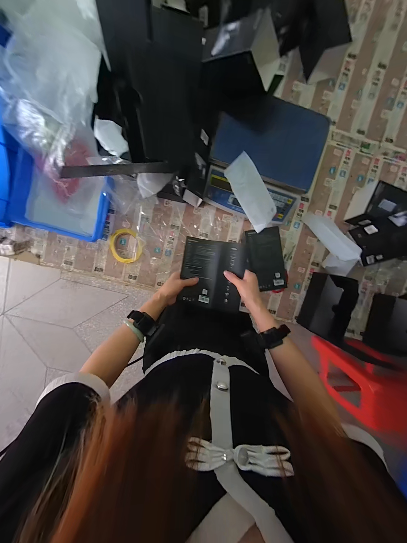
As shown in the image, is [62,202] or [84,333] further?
[84,333]

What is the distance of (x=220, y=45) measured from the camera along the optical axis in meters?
0.354

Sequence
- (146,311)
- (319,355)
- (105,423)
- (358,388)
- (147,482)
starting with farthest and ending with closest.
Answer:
1. (319,355)
2. (358,388)
3. (146,311)
4. (105,423)
5. (147,482)

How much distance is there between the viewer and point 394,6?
1.790 feet

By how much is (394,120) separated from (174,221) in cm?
77.3

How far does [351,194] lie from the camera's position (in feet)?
1.962

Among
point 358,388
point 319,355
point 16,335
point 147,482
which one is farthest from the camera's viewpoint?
point 16,335

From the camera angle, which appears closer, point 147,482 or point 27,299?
point 147,482

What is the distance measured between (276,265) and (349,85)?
0.622m

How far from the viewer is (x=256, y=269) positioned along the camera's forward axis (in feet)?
1.723

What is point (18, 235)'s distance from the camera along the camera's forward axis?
57.7 cm

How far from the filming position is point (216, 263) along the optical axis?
0.483 metres

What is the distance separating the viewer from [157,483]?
4.87 inches

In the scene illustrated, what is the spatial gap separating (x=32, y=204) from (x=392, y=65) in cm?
118.5

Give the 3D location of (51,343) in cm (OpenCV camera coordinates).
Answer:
(-123.9, 58.8, 148.3)

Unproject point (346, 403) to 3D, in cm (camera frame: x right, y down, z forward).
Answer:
(90.9, 83.4, 115.6)

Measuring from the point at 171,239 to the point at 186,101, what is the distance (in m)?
0.333

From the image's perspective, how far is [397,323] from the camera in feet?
1.835

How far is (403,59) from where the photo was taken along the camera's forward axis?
0.569 meters

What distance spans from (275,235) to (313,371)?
1.129 feet

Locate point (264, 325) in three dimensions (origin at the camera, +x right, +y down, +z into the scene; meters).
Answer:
(0.135, 0.119, 0.405)

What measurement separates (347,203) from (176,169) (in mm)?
568

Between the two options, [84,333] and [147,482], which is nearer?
[147,482]
